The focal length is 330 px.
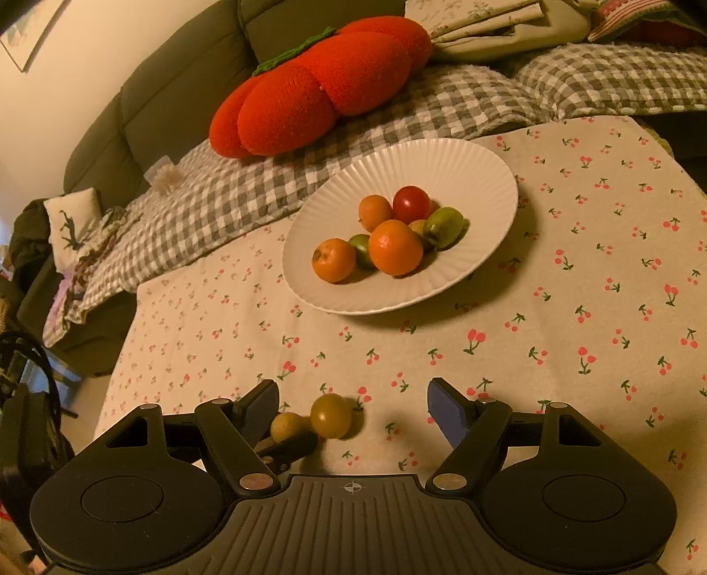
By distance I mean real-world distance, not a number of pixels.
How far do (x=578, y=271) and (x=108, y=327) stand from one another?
3.196ft

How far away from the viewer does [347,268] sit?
254mm

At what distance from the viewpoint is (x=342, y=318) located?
0.275 metres

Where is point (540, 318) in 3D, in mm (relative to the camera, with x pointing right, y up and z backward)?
(123, -8, -194)

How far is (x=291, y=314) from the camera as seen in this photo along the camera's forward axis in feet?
1.004

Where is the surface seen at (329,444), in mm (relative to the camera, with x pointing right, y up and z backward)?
(-17, -96, -215)

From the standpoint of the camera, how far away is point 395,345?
0.237m

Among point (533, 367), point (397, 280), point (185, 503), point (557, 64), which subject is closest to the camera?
point (185, 503)

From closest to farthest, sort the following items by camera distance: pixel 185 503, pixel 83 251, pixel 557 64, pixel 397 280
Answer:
1. pixel 185 503
2. pixel 397 280
3. pixel 557 64
4. pixel 83 251

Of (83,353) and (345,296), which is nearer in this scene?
(345,296)

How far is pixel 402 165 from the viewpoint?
317 millimetres

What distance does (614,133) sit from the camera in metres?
0.224

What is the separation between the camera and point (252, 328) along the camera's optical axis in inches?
12.58

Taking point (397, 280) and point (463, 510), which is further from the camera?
point (397, 280)

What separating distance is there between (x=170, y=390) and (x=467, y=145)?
414 mm

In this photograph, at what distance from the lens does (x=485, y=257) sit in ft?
0.633

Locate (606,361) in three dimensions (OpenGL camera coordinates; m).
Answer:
(0.153, -0.033, -0.156)

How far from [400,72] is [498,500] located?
413mm

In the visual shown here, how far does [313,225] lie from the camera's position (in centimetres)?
32.1

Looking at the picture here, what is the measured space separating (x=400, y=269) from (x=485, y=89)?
0.287 m

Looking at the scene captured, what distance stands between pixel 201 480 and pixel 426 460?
15.6cm

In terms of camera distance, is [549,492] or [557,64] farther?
[557,64]

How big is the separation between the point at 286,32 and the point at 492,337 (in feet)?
2.914
